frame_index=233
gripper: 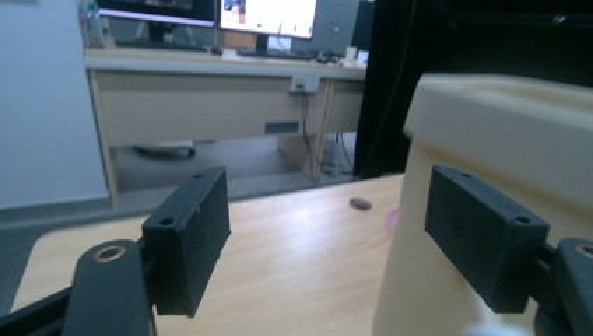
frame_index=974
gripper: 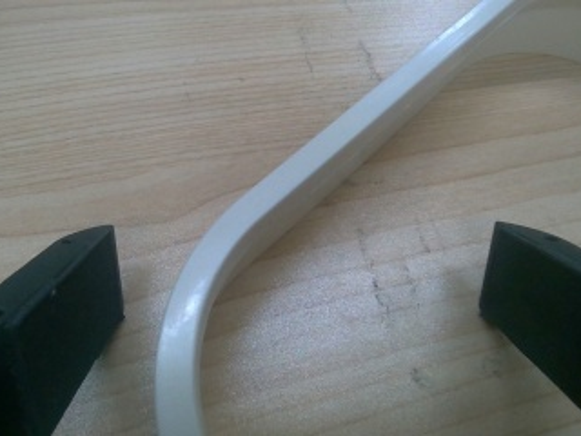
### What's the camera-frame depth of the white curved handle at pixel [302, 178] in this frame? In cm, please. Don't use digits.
eight centimetres

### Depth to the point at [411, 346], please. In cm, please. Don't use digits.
ten centimetres

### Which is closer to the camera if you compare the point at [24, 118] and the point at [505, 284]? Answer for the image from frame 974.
the point at [505, 284]

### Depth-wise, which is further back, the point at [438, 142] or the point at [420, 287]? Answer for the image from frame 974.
the point at [438, 142]

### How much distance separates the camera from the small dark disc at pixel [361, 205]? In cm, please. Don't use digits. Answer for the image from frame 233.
sixty-four centimetres

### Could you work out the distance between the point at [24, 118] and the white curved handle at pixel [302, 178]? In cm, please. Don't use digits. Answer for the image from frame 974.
ten centimetres

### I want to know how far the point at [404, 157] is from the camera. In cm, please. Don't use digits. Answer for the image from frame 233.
one hundred seventy-two centimetres

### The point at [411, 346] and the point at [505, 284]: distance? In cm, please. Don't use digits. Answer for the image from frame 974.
three centimetres

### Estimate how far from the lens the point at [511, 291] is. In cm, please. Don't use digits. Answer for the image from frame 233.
seven centimetres

